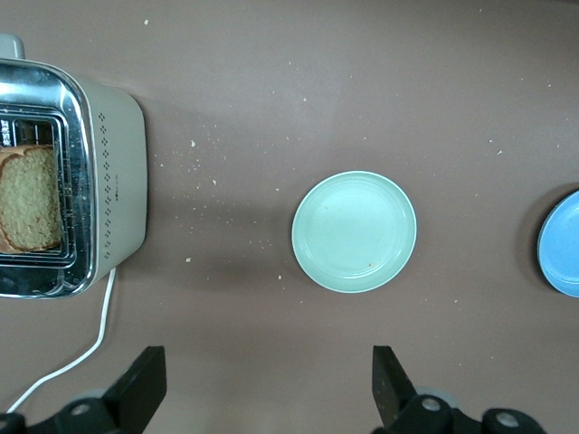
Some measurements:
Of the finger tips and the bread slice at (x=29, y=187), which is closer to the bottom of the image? The finger tips.
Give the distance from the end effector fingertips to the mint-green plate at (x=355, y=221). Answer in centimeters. 41.8cm.
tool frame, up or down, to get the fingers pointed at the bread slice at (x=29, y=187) Up.
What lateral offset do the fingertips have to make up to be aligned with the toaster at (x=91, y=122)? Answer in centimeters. Left: 19.7cm.
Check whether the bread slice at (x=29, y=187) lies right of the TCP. No.
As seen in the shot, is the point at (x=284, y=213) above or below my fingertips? Above.
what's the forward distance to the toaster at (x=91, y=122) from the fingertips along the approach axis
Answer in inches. 8.2in.
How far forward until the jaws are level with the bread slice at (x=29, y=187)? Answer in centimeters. 18.6cm.
